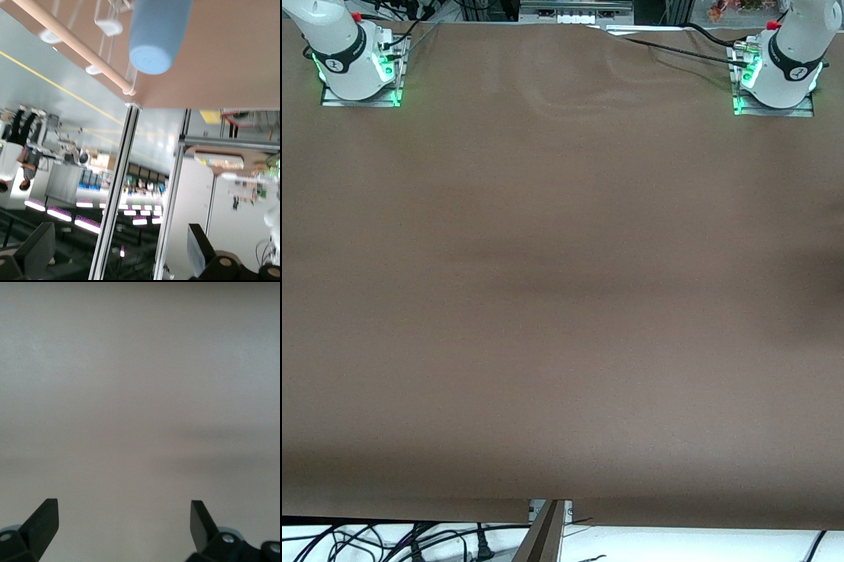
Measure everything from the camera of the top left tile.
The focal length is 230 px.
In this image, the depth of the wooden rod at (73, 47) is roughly 0.243m.
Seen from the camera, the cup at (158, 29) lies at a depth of 0.255m.
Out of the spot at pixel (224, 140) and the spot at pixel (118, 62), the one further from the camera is the spot at pixel (224, 140).
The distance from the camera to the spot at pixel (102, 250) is 0.767m.
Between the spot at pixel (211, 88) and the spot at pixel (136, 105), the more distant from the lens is the spot at pixel (136, 105).
